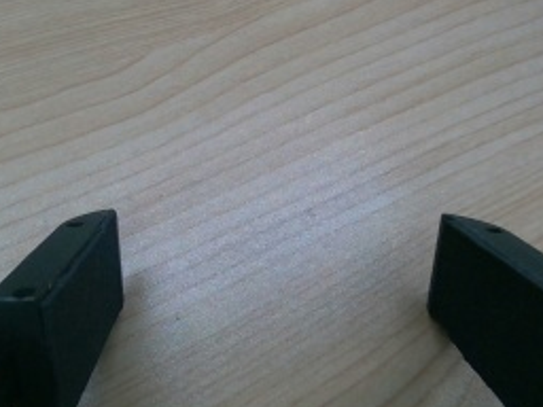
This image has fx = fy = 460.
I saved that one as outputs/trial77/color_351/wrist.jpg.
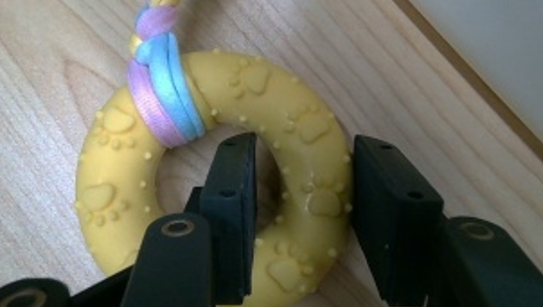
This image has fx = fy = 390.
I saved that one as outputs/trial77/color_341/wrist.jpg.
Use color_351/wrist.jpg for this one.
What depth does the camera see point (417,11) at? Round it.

16 centimeters.

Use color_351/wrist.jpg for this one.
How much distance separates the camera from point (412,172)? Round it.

13 centimeters.

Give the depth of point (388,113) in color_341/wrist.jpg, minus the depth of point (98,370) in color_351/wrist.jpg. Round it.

2 centimeters.

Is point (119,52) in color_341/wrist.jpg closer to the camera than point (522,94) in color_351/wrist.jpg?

Yep.

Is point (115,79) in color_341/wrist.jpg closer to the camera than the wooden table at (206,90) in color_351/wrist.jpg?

Yep.

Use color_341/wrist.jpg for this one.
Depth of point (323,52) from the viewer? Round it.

12 centimeters.

